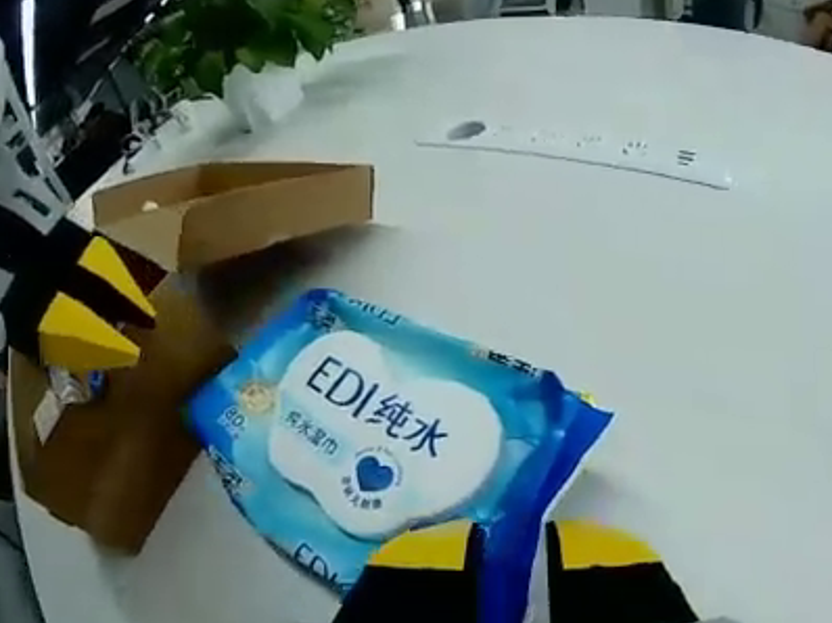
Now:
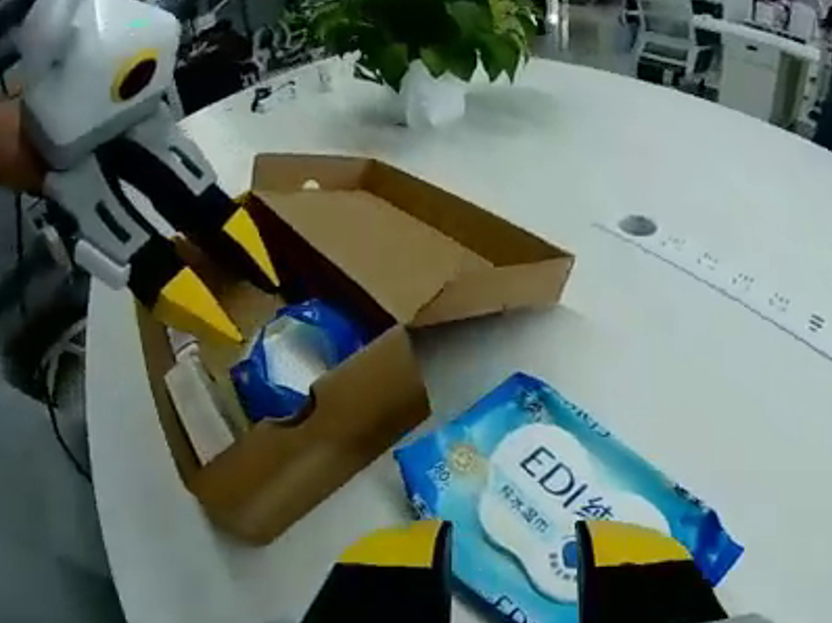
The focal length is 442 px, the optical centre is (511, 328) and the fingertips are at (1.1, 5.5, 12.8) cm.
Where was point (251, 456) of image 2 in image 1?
[68, 448]
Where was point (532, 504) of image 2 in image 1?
[319, 425]
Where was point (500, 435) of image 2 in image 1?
[289, 359]
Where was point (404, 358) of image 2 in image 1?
[186, 309]
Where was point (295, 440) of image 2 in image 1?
[102, 426]
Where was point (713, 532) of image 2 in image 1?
[557, 399]
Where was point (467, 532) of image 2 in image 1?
[263, 476]
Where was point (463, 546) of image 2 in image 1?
[260, 495]
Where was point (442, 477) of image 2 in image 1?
[235, 423]
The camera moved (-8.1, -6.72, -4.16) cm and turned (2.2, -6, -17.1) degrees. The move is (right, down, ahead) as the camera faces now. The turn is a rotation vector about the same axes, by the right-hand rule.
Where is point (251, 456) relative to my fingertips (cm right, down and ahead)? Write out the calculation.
Match in image 1: (68, 448)
Lens distortion: too large to triangulate
Estimated depth ≈ 19.3 cm
Right of the camera ≈ -13.4 cm
Down from the camera ≈ 6.6 cm
From the fingertips = (right, down, depth) - fingertips = (-13.4, 6.6, 19.3) - (1.1, 5.5, 12.8) = (-14.5, 1.1, 6.5) cm
Is that point where the fingertips would close? no
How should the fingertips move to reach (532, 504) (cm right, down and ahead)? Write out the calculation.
Match in image 1: (319, 425)
Lens distortion: too large to triangulate
Estimated depth ≈ 21.5 cm
Right of the camera ≈ 1.1 cm
Down from the camera ≈ 9.1 cm
From the fingertips = (right, down, depth) - fingertips = (1.1, 9.1, 21.5) - (1.1, 5.5, 12.8) = (0.0, 3.6, 8.7) cm
Is that point where the fingertips would close? no
